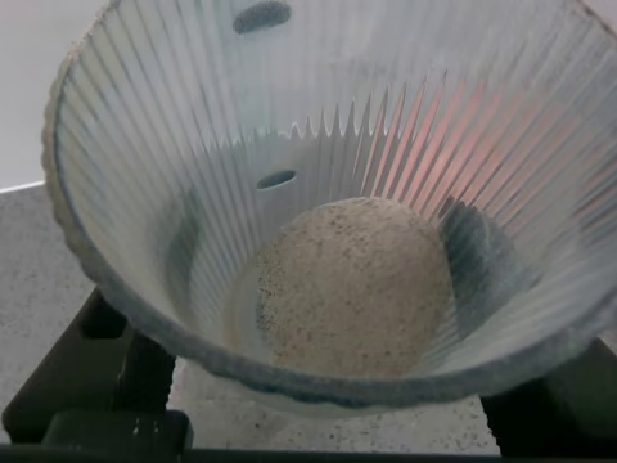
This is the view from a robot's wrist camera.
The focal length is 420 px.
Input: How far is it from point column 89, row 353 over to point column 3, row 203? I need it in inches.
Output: roughly 16 in
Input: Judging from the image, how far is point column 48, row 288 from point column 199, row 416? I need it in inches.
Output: roughly 7 in
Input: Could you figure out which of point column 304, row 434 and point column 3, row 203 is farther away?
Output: point column 3, row 203
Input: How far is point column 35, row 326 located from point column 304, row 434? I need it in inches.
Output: roughly 9 in
